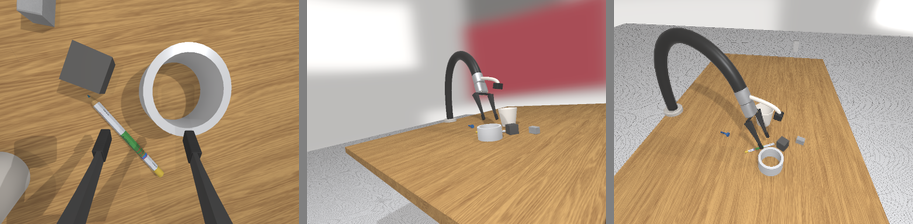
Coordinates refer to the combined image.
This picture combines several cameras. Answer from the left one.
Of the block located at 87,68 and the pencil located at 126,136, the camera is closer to the block.
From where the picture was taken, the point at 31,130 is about 16.8 centimetres away.
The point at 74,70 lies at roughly 13.2 centimetres from the camera.
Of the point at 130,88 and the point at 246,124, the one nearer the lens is the point at 130,88.
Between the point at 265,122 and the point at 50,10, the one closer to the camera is the point at 50,10.
